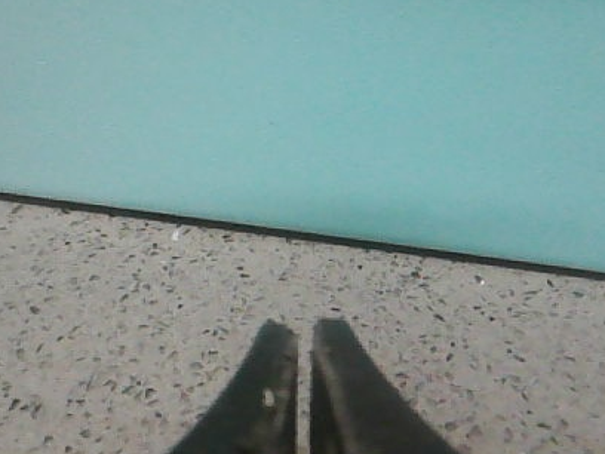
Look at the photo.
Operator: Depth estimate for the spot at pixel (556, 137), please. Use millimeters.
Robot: 177 millimeters
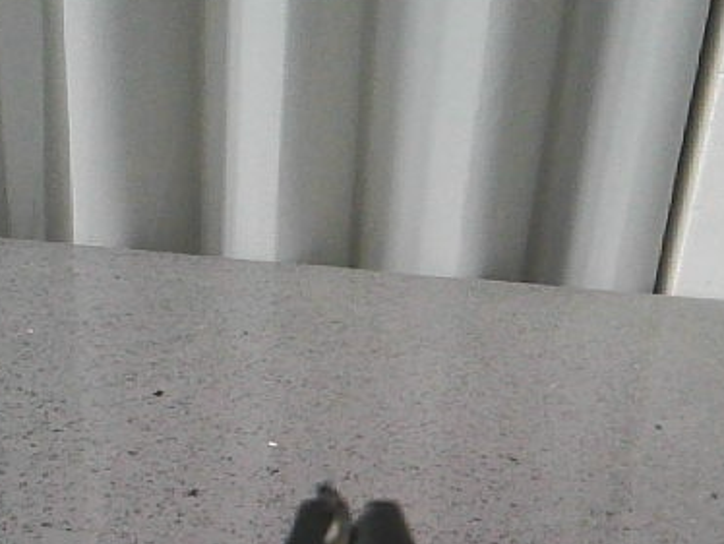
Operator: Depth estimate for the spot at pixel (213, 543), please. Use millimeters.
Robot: 367 millimeters
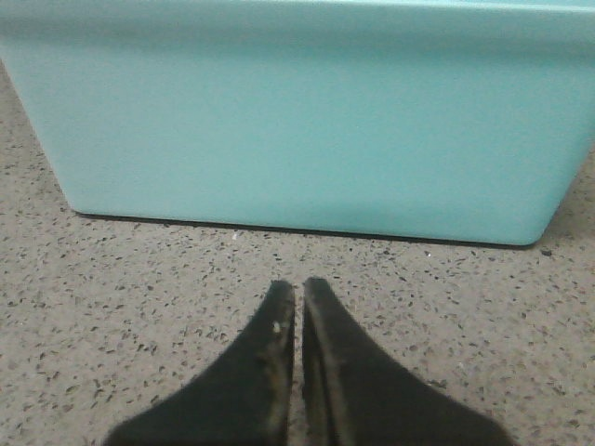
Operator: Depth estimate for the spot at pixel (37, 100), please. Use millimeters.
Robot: 178 millimeters
